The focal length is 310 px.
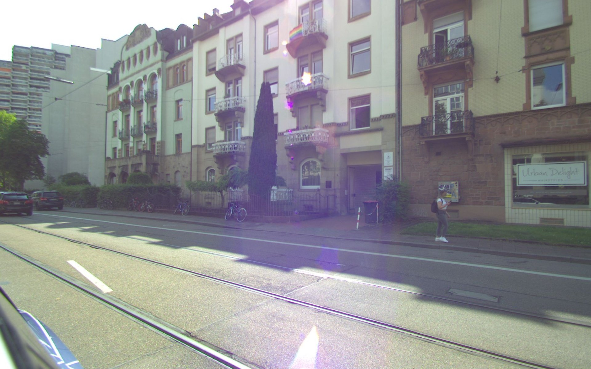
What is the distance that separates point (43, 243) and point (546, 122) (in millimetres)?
19550

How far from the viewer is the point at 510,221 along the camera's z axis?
1411cm

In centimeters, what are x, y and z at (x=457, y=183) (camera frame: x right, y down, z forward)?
(824, -1, 1520)

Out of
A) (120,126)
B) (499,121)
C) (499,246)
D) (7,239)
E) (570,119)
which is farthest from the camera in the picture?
(120,126)

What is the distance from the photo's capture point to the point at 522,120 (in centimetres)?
1401

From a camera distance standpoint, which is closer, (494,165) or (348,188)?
(494,165)

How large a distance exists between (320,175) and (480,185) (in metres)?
9.10

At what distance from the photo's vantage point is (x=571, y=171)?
42.3ft

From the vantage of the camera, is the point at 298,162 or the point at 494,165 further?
the point at 298,162

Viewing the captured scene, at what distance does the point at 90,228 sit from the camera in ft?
43.2

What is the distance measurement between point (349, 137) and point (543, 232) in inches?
435

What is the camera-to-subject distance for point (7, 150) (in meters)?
44.4

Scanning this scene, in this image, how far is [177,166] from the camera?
30962 millimetres

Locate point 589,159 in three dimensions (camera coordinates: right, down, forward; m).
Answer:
(14.76, -1.14, 15.17)

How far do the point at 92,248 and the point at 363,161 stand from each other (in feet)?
49.9

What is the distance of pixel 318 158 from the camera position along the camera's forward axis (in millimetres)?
20327

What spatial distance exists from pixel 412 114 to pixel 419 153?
2153 millimetres

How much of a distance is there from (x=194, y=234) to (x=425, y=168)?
12211 millimetres

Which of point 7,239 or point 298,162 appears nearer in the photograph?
point 7,239

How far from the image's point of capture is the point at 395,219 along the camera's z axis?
1527cm

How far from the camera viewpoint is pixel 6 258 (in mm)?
6860

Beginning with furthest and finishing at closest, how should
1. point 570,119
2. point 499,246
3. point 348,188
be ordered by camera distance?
point 348,188 → point 570,119 → point 499,246

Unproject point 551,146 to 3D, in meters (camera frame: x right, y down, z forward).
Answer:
(11.30, -1.58, 13.34)
